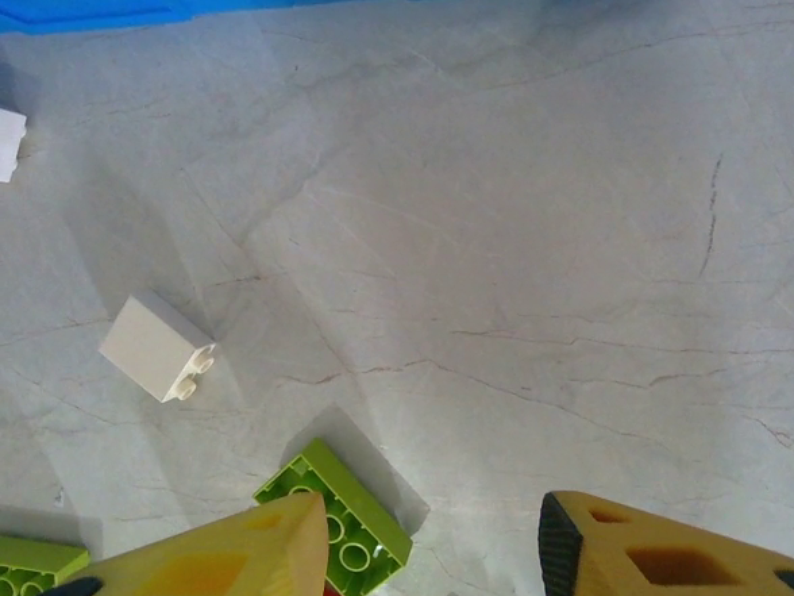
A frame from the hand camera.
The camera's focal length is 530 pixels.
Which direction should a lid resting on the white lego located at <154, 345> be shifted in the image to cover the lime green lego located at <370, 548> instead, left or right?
right
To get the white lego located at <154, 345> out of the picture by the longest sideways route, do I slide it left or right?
right
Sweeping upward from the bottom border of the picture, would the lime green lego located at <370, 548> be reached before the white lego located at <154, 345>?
yes
